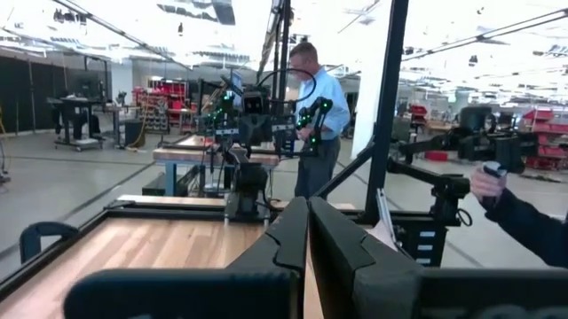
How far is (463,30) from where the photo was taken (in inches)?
169.85

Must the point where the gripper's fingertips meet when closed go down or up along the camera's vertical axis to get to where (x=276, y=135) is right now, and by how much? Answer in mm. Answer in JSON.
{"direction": "up", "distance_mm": 81}

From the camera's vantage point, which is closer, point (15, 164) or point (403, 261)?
point (403, 261)

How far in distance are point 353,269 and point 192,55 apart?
5.261m

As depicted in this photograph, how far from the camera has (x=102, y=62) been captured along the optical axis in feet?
15.776

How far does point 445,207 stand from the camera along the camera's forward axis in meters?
0.874

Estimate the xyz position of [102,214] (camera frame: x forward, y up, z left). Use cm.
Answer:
(73.6, -13.5, 47.4)

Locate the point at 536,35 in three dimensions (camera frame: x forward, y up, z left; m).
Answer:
(4.299, 1.916, -3.780)

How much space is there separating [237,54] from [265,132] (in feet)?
14.696

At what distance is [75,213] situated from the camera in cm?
273.2

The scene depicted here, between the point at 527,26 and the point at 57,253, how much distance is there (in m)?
5.759

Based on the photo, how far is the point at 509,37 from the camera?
4.345m

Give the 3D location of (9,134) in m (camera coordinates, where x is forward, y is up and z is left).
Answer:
(4.627, 0.460, 4.504)

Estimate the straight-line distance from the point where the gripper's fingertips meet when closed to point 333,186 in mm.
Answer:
729

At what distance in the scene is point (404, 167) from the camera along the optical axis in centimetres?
101.8

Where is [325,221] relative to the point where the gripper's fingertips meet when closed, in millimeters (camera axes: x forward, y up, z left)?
(-26, 2, -1)

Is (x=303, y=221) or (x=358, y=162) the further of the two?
(x=358, y=162)

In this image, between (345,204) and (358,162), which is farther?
(345,204)

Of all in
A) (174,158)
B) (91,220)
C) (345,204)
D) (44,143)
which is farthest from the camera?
(44,143)

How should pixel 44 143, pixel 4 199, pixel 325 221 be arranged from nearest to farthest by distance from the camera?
pixel 325 221 < pixel 4 199 < pixel 44 143

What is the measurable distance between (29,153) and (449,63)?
681.7cm

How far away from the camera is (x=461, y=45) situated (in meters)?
4.407

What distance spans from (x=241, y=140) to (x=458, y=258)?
8.673 feet

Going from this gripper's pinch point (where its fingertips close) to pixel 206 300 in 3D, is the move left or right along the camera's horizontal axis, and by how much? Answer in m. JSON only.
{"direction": "left", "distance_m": 0.020}

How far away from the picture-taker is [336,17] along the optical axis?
14.535ft

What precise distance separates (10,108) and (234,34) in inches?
147.00

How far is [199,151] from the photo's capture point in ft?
6.175
